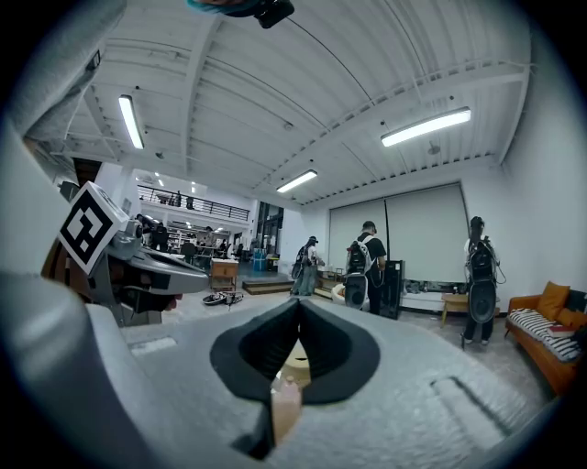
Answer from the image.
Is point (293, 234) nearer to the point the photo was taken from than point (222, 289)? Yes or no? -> no
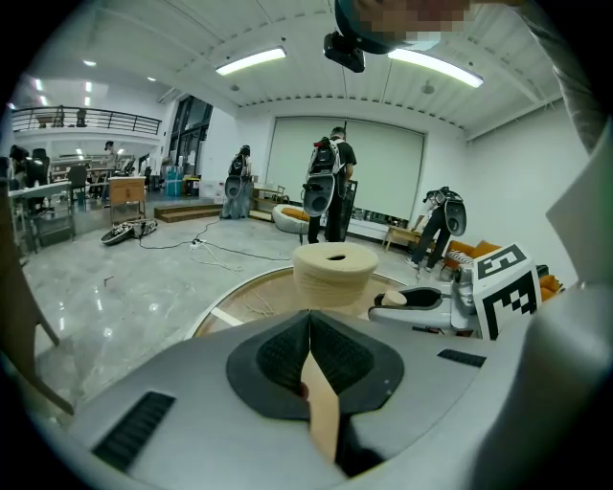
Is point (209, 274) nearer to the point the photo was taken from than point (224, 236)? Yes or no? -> yes
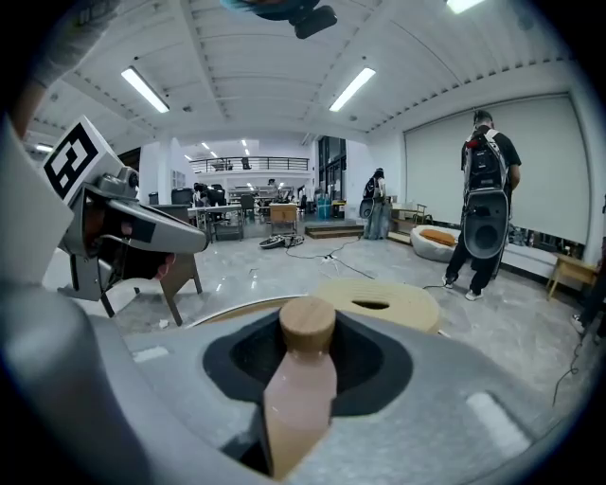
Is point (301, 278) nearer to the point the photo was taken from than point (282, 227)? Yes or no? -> yes
